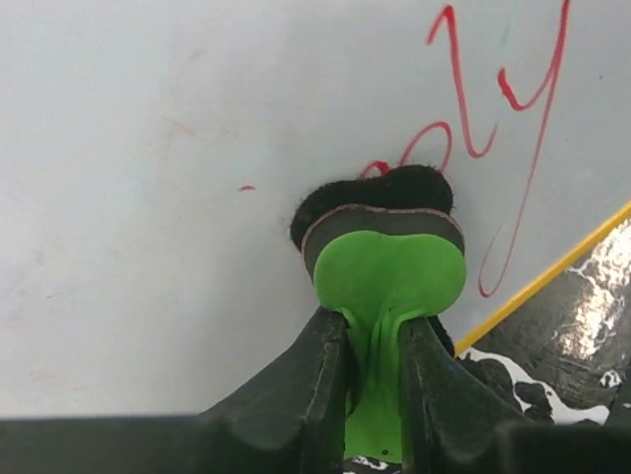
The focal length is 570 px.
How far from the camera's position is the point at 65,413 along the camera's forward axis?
0.446 ft

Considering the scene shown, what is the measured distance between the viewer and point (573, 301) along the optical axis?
19.6 cm

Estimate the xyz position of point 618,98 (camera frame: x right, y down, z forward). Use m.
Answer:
(0.082, -0.038, 0.147)

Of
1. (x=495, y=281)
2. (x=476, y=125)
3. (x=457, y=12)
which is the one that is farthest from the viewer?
(x=495, y=281)

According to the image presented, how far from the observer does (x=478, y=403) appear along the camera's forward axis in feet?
0.272

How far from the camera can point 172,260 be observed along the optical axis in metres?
0.128

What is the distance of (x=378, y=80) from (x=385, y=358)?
0.059 meters

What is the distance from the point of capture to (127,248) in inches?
4.91

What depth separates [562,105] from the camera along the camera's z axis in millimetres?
141

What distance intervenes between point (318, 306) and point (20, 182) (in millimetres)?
72

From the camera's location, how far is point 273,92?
4.46 inches

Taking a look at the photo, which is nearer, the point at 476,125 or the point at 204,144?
the point at 204,144

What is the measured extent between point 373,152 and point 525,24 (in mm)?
44

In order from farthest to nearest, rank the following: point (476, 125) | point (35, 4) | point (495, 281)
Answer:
point (495, 281) → point (476, 125) → point (35, 4)

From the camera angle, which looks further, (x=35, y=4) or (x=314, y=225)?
(x=314, y=225)

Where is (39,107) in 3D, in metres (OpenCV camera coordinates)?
(-0.047, -0.022, 0.105)

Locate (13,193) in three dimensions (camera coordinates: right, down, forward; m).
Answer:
(-0.056, -0.008, 0.114)

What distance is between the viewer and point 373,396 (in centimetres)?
12.3

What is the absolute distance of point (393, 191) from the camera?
13.5 cm

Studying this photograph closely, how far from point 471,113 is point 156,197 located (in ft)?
0.239

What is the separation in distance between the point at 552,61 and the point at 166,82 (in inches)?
3.45

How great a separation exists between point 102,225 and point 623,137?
0.458 feet

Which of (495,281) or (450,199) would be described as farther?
(495,281)
